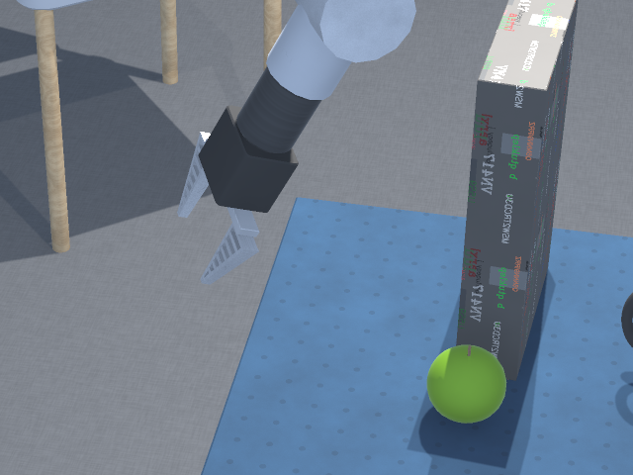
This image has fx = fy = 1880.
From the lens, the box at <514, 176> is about 1.55m away.
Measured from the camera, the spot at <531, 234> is 1.58m away.
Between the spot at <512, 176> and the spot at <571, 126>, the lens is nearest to the spot at <512, 176>.
